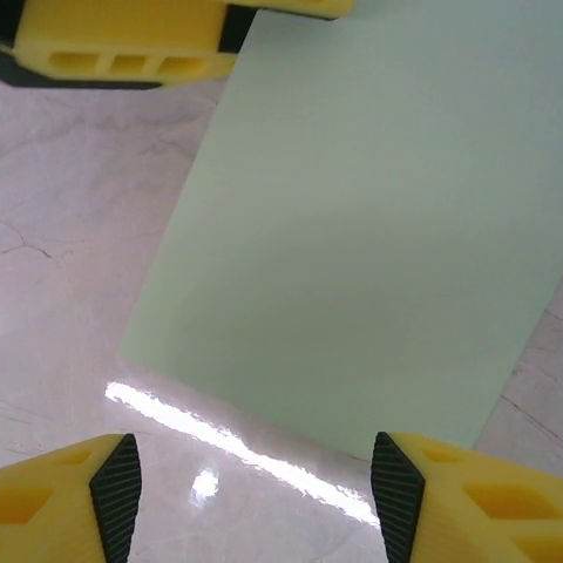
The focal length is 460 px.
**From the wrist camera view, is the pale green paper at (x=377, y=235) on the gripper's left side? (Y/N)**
N.

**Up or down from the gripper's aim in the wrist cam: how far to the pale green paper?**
Looks like 3.4cm up.

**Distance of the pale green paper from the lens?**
10.9cm or so.

